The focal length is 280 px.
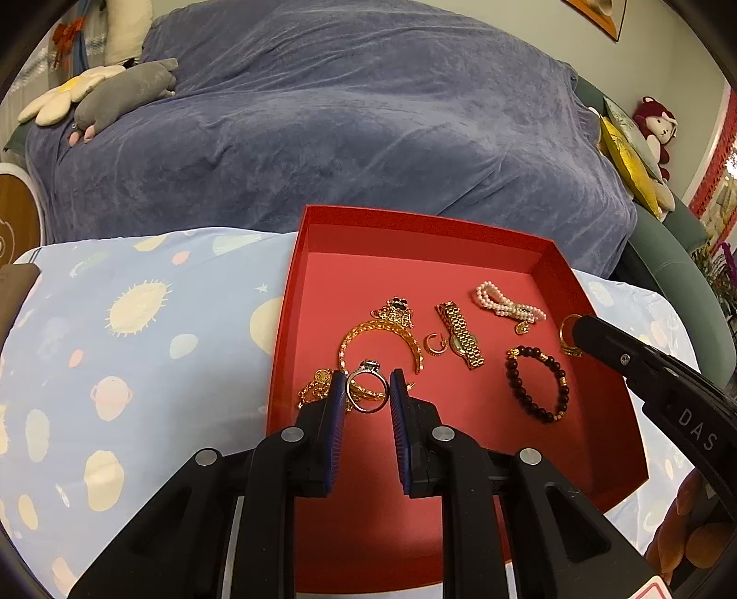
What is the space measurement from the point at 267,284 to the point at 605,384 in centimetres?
28.3

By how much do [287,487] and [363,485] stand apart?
0.097 meters

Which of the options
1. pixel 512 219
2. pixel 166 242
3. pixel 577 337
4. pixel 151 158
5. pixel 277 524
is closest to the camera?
pixel 277 524

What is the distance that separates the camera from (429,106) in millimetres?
691

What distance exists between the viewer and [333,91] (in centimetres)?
65.0

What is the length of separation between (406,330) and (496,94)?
1107 mm

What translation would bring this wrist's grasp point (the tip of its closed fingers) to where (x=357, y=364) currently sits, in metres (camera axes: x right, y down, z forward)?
(-0.008, 0.001, 0.056)

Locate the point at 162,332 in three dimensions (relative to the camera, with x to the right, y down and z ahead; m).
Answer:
(-0.154, 0.017, 0.171)

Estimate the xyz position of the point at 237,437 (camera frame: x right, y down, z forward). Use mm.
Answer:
(-77, 74, 142)

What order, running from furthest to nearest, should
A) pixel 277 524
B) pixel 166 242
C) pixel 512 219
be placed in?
1. pixel 512 219
2. pixel 166 242
3. pixel 277 524

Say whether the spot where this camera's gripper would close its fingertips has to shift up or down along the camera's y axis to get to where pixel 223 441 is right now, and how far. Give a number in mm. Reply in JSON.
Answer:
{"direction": "down", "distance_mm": 42}

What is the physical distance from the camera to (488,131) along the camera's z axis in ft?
2.206

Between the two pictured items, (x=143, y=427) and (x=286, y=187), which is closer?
(x=143, y=427)

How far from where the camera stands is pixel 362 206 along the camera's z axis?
639mm

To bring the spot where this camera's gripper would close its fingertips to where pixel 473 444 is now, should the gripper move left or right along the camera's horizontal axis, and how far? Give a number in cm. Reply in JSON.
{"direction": "right", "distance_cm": 3.0}

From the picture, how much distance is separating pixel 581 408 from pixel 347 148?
62.5 cm

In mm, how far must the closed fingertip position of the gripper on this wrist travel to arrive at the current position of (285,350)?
52

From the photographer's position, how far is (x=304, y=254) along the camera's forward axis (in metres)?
0.216

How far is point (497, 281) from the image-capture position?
0.258m

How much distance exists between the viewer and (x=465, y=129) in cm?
62.4

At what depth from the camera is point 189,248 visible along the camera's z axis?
0.735 ft

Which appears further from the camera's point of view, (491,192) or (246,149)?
(491,192)

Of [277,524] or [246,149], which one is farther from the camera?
[246,149]

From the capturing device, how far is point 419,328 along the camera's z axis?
21.2 cm

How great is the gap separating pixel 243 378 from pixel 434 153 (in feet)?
2.052

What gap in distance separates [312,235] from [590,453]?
0.298 metres

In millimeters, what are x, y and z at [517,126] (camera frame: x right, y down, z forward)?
(522, -649, 755)
